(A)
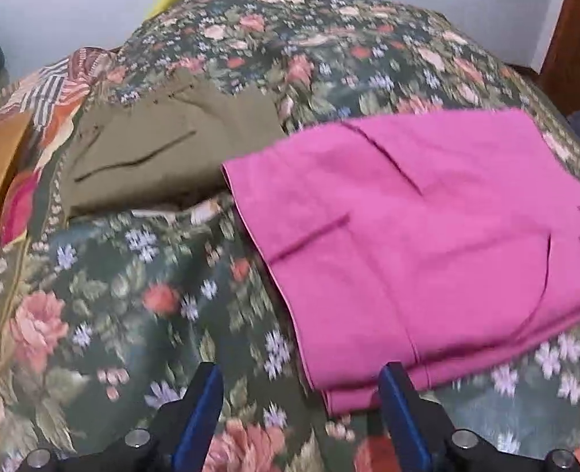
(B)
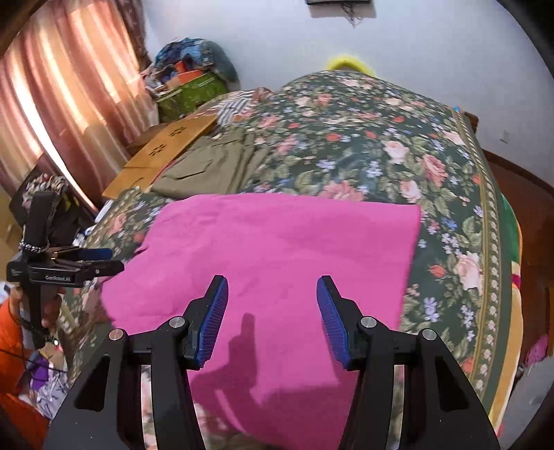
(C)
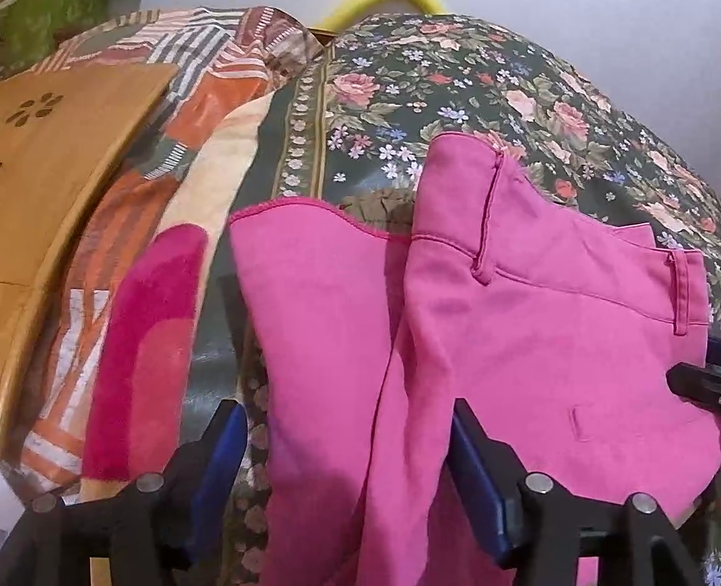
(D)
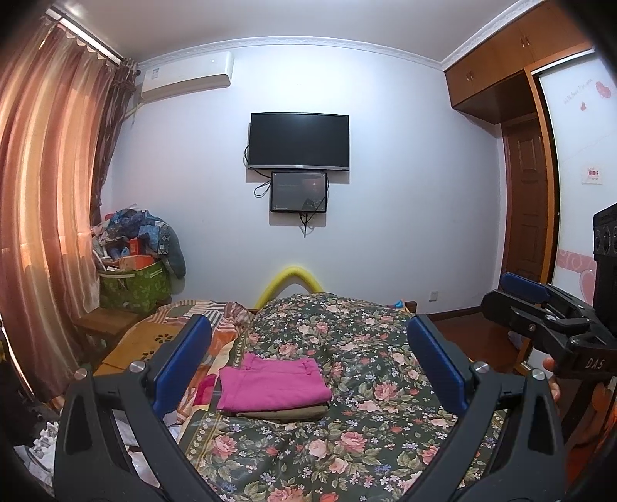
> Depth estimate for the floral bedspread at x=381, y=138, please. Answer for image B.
29 cm
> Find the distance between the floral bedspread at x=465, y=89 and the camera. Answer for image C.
36 cm
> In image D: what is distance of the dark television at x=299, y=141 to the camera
158 cm
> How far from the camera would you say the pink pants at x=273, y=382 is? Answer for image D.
49 cm
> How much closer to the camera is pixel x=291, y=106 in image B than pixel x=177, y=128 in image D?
100 cm
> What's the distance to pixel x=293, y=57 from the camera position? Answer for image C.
58 cm
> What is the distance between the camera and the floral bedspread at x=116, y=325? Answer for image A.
19 cm
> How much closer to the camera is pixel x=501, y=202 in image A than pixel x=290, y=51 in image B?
91 cm
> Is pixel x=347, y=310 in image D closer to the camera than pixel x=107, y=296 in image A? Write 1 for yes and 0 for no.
0
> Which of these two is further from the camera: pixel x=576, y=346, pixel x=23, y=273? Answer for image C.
pixel x=23, y=273
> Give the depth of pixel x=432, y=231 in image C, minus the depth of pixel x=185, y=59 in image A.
-38 cm
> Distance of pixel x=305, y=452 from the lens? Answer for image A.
14 cm
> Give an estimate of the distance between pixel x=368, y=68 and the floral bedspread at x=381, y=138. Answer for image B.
121 cm
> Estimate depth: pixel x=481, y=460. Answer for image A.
6 cm
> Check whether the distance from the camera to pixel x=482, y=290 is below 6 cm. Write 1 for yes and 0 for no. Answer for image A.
0
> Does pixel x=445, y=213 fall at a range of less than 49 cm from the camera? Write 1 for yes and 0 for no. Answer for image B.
1
